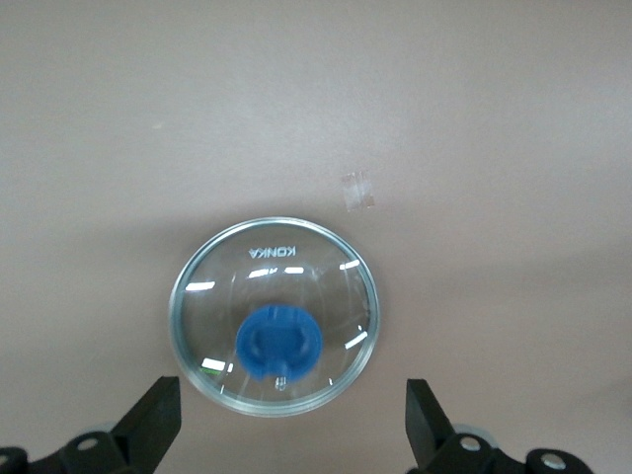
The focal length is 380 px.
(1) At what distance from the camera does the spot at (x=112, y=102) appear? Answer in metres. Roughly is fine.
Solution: The depth is 0.28 metres.
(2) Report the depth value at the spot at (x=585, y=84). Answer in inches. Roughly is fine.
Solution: Its depth is about 13 inches.
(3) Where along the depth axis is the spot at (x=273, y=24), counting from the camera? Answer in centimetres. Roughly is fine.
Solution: Looks like 29 centimetres.
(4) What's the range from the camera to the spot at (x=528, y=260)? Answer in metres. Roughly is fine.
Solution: I'd estimate 0.34 metres.
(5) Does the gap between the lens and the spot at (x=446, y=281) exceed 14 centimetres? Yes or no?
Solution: Yes.
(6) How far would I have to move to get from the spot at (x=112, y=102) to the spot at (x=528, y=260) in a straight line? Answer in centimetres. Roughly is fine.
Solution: My estimate is 37 centimetres.
